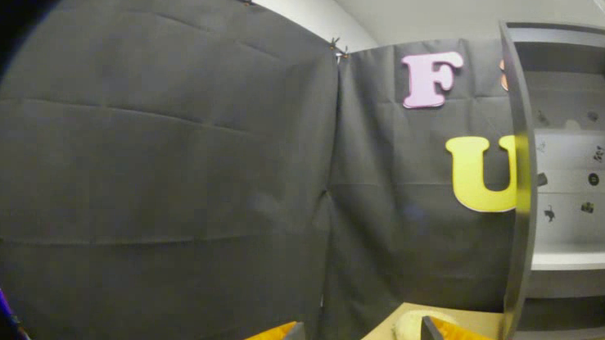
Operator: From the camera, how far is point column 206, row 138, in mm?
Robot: 773
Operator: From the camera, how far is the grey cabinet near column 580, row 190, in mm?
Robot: 426
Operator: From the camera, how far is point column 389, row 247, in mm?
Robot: 985
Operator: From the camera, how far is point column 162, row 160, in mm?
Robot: 660
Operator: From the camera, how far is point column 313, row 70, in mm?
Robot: 1202
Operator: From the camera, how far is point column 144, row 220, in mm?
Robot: 596
